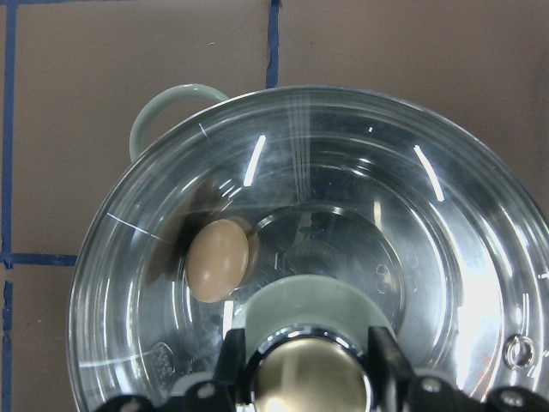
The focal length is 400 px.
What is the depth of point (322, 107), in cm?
20.3
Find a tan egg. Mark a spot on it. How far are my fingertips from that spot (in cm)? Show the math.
Where the fingertips would meet: pixel (306, 352), depth ≈ 16.0 cm
Tan egg: pixel (218, 253), depth ≈ 26.7 cm
Forward = object depth − fingertip depth = 26.7 − 16.0 = 10.7 cm
Right of the fingertips ≈ -5.2 cm
Down from the fingertips ≈ -2.6 cm
Straight-line distance = √(forward² + right² + down²) = √(10.7² + (-5.2)² + (-2.6)²) = 12.2 cm
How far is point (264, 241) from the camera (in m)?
0.29
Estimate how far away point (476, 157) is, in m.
0.20
